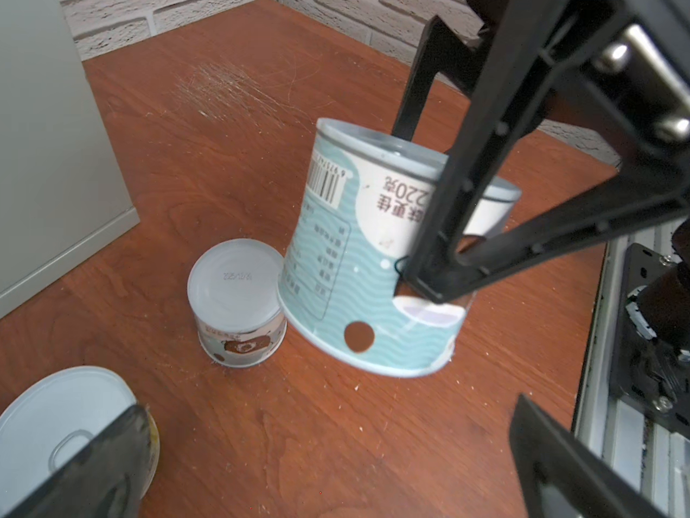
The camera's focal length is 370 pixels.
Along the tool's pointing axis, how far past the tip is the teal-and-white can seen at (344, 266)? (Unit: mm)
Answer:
33 millimeters ahead.
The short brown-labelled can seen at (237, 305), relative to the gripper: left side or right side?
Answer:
Going by the photo, left.
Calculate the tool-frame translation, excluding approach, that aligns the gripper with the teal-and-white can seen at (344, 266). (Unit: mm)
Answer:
To center the teal-and-white can seen at (344, 266) on the tool axis, the gripper moves 5 millimeters to the right and 22 millimeters up.
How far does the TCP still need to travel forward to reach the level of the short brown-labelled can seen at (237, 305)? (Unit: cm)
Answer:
14.7 centimeters ahead.
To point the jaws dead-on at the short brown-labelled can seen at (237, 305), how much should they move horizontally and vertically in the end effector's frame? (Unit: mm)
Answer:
Shift 65 millimeters to the left and 88 millimeters down.
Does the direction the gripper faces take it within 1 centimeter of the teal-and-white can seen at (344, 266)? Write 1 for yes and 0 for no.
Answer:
0
